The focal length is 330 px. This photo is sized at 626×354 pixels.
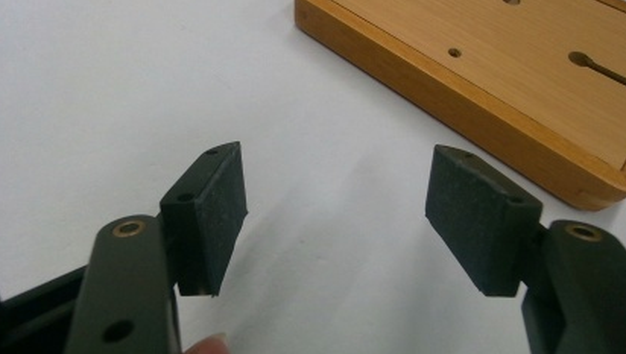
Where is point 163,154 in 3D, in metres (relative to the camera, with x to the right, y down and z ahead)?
(-0.064, -0.010, 0.139)

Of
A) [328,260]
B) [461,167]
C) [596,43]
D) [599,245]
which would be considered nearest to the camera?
[599,245]

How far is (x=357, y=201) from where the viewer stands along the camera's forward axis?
0.438 feet

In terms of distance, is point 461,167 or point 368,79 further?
point 368,79

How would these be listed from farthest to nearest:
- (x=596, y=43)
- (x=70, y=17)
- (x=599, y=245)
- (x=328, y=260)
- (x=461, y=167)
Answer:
(x=70, y=17) > (x=596, y=43) > (x=328, y=260) > (x=461, y=167) > (x=599, y=245)

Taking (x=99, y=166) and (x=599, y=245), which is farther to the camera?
(x=99, y=166)

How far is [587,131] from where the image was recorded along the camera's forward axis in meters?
0.13

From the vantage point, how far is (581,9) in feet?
0.56

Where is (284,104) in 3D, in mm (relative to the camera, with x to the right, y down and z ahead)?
(-13, -35, 157)

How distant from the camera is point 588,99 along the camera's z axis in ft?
0.45

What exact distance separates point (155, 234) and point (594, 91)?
0.18m

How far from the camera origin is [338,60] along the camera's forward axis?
0.570ft

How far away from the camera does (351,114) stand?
0.512 ft

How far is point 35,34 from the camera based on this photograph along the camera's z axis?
0.565ft

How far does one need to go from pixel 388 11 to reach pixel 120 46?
139 mm

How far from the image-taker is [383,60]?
0.15m

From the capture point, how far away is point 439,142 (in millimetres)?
150

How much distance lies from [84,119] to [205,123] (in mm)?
54

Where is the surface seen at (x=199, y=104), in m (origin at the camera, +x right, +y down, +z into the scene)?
(-0.053, -0.034, 0.154)

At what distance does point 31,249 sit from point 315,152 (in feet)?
0.36

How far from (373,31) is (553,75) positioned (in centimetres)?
8.3

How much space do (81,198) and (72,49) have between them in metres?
0.09

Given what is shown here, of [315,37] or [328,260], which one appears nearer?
[328,260]
